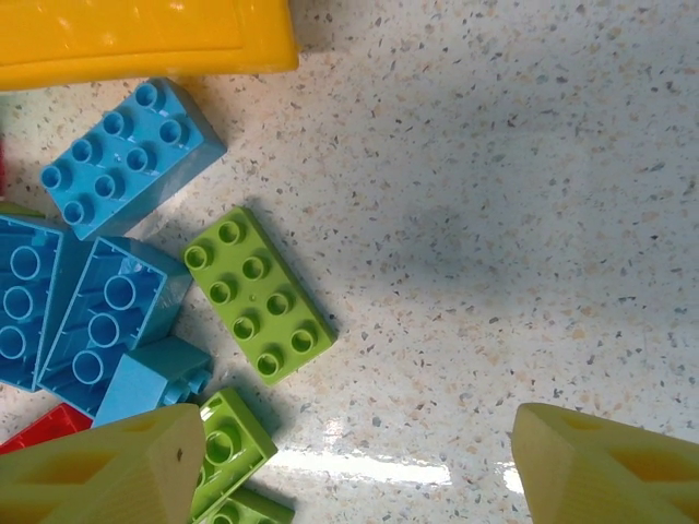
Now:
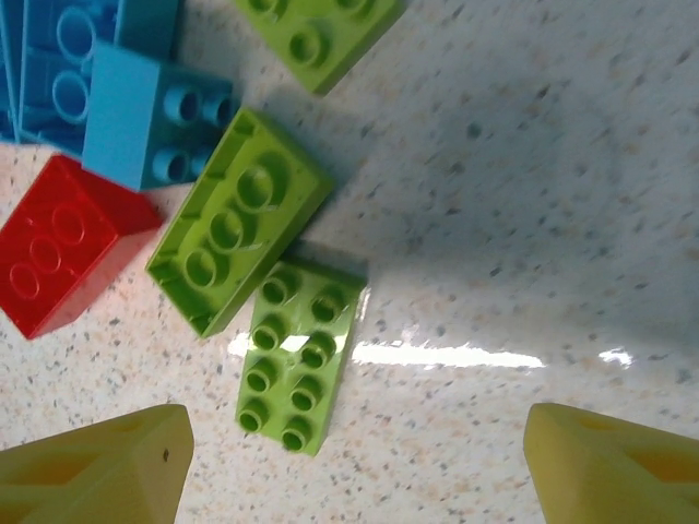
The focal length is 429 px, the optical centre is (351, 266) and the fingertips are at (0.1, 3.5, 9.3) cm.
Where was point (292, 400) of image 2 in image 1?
out of view
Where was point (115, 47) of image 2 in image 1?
[136, 359]
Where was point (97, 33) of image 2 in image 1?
[121, 334]
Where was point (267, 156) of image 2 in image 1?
[227, 419]
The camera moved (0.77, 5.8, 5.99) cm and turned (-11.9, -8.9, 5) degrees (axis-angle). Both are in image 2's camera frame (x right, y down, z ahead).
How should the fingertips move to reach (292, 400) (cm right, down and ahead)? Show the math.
Same point in image 1: out of view, so can't triangulate
Depth ≈ 13.5 cm
Right of the camera = (x − centre x) × depth ÷ focal length = (292 − 351) × 13.5 ÷ 429 = -1.9 cm
Down from the camera = (y − centre y) × depth ÷ focal length = (400 − 266) × 13.5 ÷ 429 = 4.2 cm
From the fingertips = (right, down, depth) − fingertips = (-1.9, 4.2, 13.5) − (0.1, 3.5, 9.3) = (-2.0, 0.7, 4.2) cm
Is that point where the fingertips would close? no
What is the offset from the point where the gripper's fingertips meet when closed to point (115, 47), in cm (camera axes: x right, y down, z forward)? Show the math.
Same point in image 1: (136, 359)
Lens distortion: small
With the camera's turn undone = (136, 359) rotated by (11.9, 8.9, -5) degrees = (223, 280)
Disparity in y = 280 − 47 = 233 px
Pixels from centre = 280 − 266 = 14 px
Depth = (focal length × move down − pixels from centre × move ahead) ÷ disparity = (429 × 5.8 − 14 × 5.99) ÷ 233 = (2488.2 − 83.86) ÷ 233 = 2404.34 ÷ 233 = 10.3 cm
Right of the camera = (x − centre x) × depth ÷ focal length = (115 − 351) × 10.3 ÷ 429 = -5.7 cm
Down from the camera = (y − centre y) × depth ÷ focal length = (47 − 266) × 10.3 ÷ 429 = -5.3 cm
From the fingertips = (right, down, depth) − fingertips = (-5.7, -5.3, 10.3) − (0.1, 3.5, 9.3) = (-5.8, -8.8, 1.0) cm
Is that point where the fingertips would close? no
